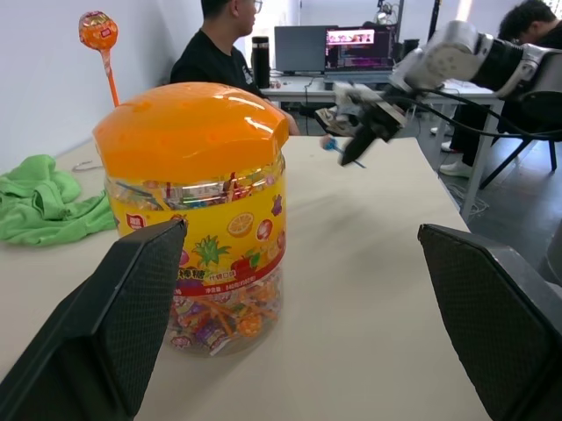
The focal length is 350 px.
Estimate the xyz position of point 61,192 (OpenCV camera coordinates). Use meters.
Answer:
(-0.359, -0.031, 0.561)

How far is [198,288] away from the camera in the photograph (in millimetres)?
249

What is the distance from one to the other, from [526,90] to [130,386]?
0.495 meters

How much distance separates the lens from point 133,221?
0.229m

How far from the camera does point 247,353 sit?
292 mm

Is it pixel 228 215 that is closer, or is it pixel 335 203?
pixel 228 215

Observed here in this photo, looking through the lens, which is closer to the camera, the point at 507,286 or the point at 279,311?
the point at 507,286

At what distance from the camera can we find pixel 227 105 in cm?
21.8

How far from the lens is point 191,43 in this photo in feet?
3.829

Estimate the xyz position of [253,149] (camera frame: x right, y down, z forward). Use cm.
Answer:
(-1.7, -3.9, 21.5)

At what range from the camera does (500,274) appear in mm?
68

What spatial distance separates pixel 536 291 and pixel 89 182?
0.697 metres

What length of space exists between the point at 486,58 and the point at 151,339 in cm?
46.1

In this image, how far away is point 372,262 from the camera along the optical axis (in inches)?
15.51

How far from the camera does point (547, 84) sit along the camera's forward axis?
38.2 cm

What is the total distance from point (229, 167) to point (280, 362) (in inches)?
6.69

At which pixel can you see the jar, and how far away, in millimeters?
(197,203), 215 millimeters

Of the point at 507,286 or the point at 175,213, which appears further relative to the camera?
the point at 175,213
